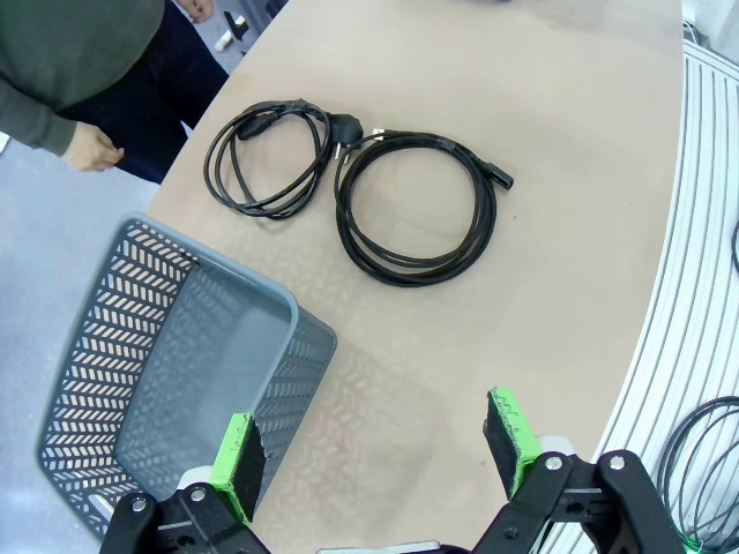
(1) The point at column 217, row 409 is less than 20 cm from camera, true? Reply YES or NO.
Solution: NO
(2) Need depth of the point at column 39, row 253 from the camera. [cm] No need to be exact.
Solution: Roughly 169 cm.
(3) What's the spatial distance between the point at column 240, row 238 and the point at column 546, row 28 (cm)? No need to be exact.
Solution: Roughly 48 cm.
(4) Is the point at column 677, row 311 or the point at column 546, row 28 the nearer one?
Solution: The point at column 677, row 311.
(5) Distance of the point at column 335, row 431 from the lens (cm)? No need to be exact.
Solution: About 39 cm from the camera.
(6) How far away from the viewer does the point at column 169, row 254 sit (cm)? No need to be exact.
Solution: It's 42 cm away.
